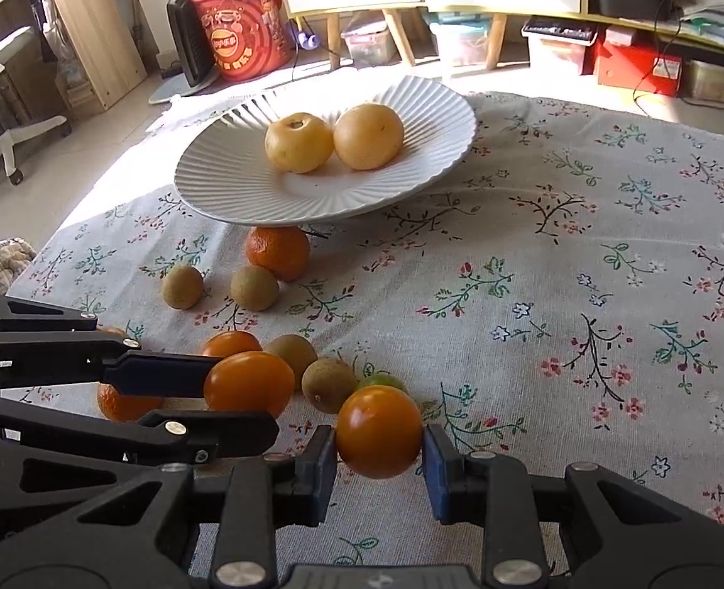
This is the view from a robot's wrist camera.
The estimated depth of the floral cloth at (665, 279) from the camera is 22 centimeters.
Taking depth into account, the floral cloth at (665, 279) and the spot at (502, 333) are 11 centimeters apart.
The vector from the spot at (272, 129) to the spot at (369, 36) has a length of 101 centimeters.
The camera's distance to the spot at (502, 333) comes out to 21 centimeters.
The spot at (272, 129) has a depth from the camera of 31 centimeters.
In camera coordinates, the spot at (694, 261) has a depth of 22 centimeters.
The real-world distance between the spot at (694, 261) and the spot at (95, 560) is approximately 30 centimeters.
